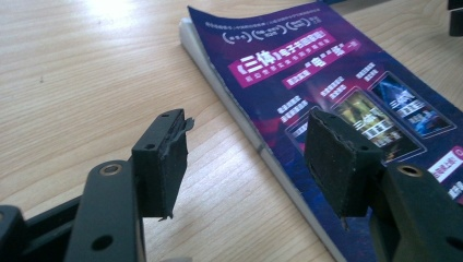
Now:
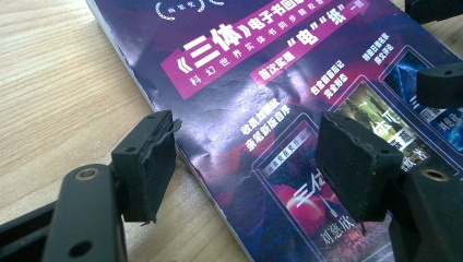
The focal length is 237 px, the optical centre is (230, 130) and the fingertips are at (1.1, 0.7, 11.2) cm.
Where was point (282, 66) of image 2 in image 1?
[302, 78]
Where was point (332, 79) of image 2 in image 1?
[335, 87]
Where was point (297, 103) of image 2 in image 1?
[312, 100]
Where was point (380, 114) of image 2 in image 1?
[368, 109]
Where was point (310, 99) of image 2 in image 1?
[320, 99]
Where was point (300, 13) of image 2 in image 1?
[313, 47]
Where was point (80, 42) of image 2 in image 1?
[172, 56]
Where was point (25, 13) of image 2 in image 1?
[138, 38]
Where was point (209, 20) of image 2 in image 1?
[254, 47]
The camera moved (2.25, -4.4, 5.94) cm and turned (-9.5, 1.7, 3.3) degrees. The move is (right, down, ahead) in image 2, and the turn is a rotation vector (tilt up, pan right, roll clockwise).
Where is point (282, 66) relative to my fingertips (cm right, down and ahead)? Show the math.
In image 1: (302, 78)
Lens distortion: small
Corrected for the turn = (302, 78) rotated by (9.5, -1.7, -3.3) degrees = (294, 31)
Disparity in y = 31 − 66 = -35 px
Pixels from centre = 31 − 130 = -99 px
Depth = (focal length × move down − pixels from centre × move ahead) ÷ disparity = (237 × (-4.4) − (-99) × 5.94) ÷ (-35) = (-1042.8 − (-588.06)) ÷ (-35) = -454.74 ÷ (-35) = 13.0 cm
Right of the camera = (x − centre x) × depth ÷ focal length = (282 − 230) × 13.0 ÷ 237 = 2.9 cm
Down from the camera = (y − centre y) × depth ÷ focal length = (66 − 130) × 13.0 ÷ 237 = -3.5 cm
Offset = (right, down, depth) − fingertips = (2.9, -3.5, 13.0) − (1.1, 0.7, 11.2) = (1.8, -4.2, 1.8) cm
Is that point where the fingertips would close? no
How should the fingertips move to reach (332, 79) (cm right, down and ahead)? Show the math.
In image 1: (335, 87)
Lens distortion: small
Corrected for the turn = (335, 87) rotated by (9.5, -1.7, -3.3) degrees = (328, 39)
Disparity in y = 39 − 79 = -40 px
Pixels from centre = 39 − 130 = -91 px
Depth = (focal length × move down − pixels from centre × move ahead) ÷ disparity = (237 × (-4.4) − (-91) × 5.94) ÷ (-40) = (-1042.8 − (-540.54)) ÷ (-40) = -502.26 ÷ (-40) = 12.6 cm
Right of the camera = (x − centre x) × depth ÷ focal length = (332 − 230) × 12.6 ÷ 237 = 5.4 cm
Down from the camera = (y − centre y) × depth ÷ focal length = (79 − 130) × 12.6 ÷ 237 = -2.7 cm
Offset = (right, down, depth) − fingertips = (5.4, -2.7, 12.6) − (1.1, 0.7, 11.2) = (4.3, -3.4, 1.4) cm
Is that point where the fingertips would close? no
